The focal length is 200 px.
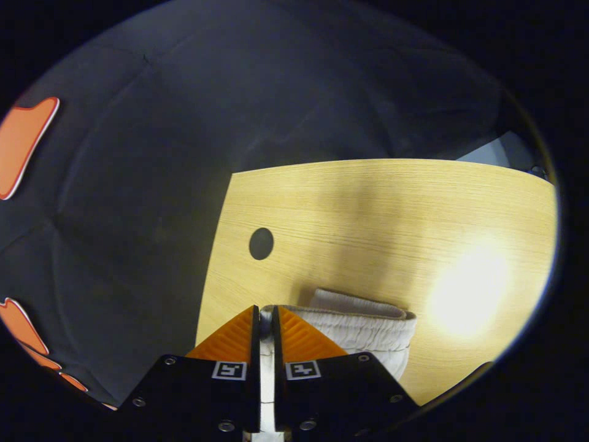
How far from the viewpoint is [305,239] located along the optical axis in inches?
10.91

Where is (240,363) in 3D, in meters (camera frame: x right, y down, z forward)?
(-0.020, 0.069, 0.061)

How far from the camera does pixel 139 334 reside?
0.233m

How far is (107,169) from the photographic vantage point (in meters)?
0.183

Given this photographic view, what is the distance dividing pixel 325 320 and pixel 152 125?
40.3cm

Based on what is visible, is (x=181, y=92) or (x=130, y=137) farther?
(x=181, y=92)

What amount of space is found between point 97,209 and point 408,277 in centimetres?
42.3

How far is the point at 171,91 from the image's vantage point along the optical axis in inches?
9.37

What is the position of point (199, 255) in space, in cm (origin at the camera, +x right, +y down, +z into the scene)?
(-19.5, 8.1, 37.0)

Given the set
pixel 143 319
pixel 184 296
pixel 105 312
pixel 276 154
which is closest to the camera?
pixel 105 312

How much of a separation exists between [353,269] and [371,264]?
2.4 cm

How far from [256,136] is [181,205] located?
0.244m

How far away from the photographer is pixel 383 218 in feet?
0.724

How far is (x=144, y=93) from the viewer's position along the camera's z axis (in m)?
0.195

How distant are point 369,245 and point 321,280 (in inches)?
3.13

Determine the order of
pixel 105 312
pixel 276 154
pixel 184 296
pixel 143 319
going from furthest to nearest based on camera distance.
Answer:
pixel 276 154, pixel 184 296, pixel 143 319, pixel 105 312

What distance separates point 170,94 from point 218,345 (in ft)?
1.407

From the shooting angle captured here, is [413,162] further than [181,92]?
No

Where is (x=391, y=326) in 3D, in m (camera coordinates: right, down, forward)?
(0.098, 0.111, 0.147)

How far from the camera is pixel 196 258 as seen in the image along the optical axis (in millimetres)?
362

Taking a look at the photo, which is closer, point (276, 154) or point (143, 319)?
point (143, 319)

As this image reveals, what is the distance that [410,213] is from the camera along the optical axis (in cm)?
20.2

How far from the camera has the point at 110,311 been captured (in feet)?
0.622
